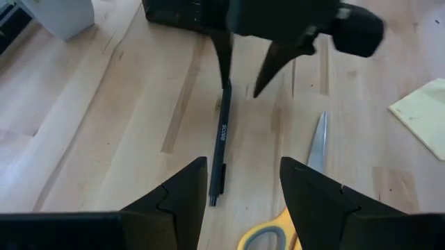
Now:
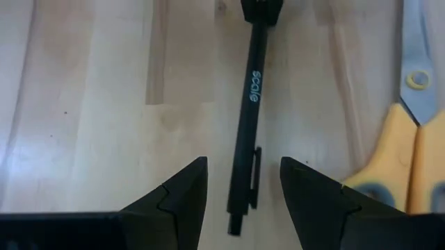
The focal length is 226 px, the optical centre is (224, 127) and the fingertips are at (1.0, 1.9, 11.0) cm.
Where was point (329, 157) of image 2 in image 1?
[259, 207]
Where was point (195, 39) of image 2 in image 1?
[200, 120]
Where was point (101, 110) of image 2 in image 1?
[132, 148]
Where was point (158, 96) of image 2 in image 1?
[169, 149]
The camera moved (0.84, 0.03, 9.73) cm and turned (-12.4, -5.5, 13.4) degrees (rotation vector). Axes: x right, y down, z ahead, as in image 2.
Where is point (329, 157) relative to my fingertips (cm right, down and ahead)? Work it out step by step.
Same point in image 1: (259, 207)
Lens distortion: small
Without the rotation = (259, 207) rotated by (12.4, 5.5, -13.4) degrees = (291, 144)
Shift in x = 291 - 329 = -38 px
Pixels from centre = 291 - 224 = 67 px
Depth = (focal length * move right - pixels from centre * move ahead) / shift = (226 * 0.84 - 67 * 9.73) / (-38) = (189.84 - 651.91) / (-38) = -462.07 / (-38) = 12.2 cm
Right of the camera = (x - centre x) * depth / focal length = (329 - 224) * 12.2 / 226 = 5.7 cm
Down from the camera = (y - centre y) * depth / focal length = (157 - 127) * 12.2 / 226 = 1.6 cm
Offset = (right, down, depth) - fingertips = (5.7, 1.6, 12.2) - (1.0, 1.9, 11.0) = (4.7, -0.3, 1.2) cm
If I closed now, would that point be between the fingertips? maybe
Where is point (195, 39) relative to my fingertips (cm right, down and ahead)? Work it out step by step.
Same point in image 1: (200, 120)
Lens distortion: small
Without the rotation = (200, 120) rotated by (12.4, 5.5, -13.4) degrees = (215, 74)
Shift in y = 74 - 39 = 35 px
Pixels from centre = 74 - 127 = -53 px
Depth = (focal length * move down - pixels from centre * move ahead) / shift = (226 * 0.03 - (-53) * 9.73) / 35 = (6.78 - (-515.69)) / 35 = 522.47 / 35 = 14.9 cm
Right of the camera = (x - centre x) * depth / focal length = (195 - 224) * 14.9 / 226 = -1.9 cm
Down from the camera = (y - centre y) * depth / focal length = (39 - 127) * 14.9 / 226 = -5.8 cm
Offset = (right, down, depth) - fingertips = (-1.9, -5.8, 14.9) - (1.0, 1.9, 11.0) = (-2.9, -7.7, 3.9) cm
If I closed now, would that point be between the fingertips? no
